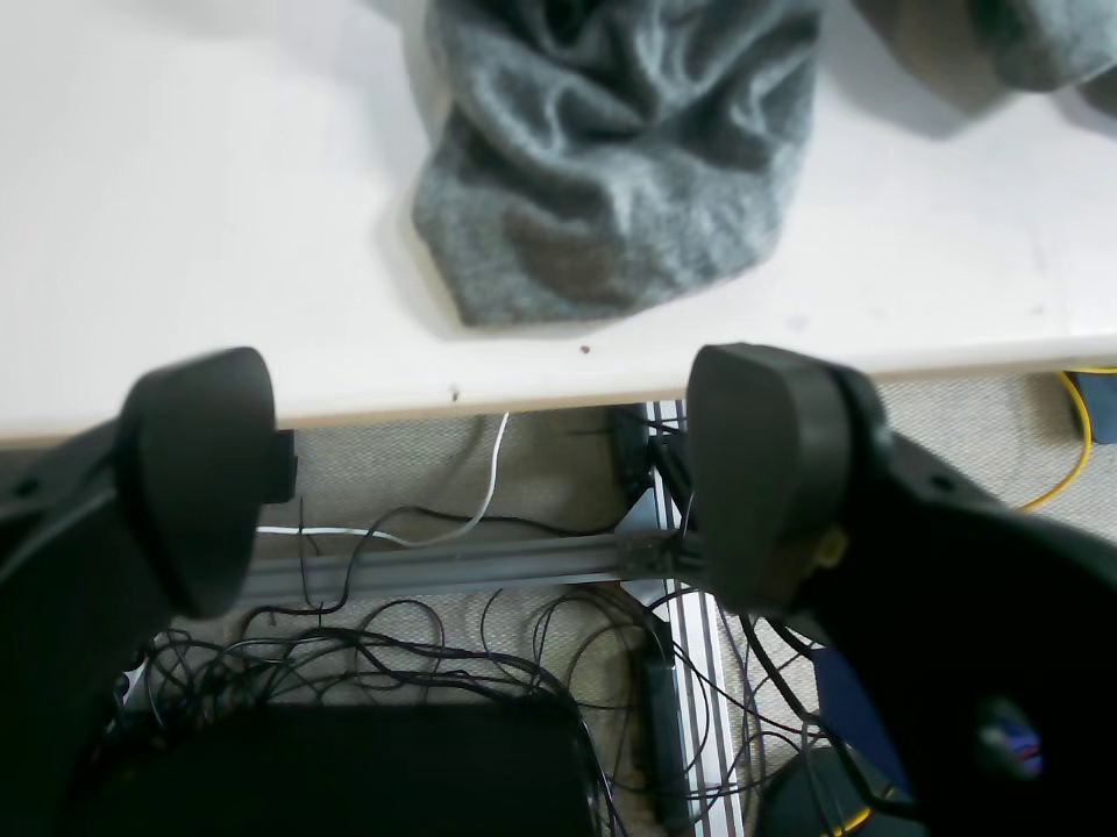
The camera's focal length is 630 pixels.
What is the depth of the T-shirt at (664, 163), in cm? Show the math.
Physical span ≈ 8.8 cm
Edges: (426, 163), (799, 163)
Apparent span = 799 - 426 = 373 px
Depth = focal length · physical span / apparent span = 630 · 8.8 / 373 = 14.9 cm
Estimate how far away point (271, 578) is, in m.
0.890
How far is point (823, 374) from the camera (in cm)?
7.3
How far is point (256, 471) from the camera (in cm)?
9.6
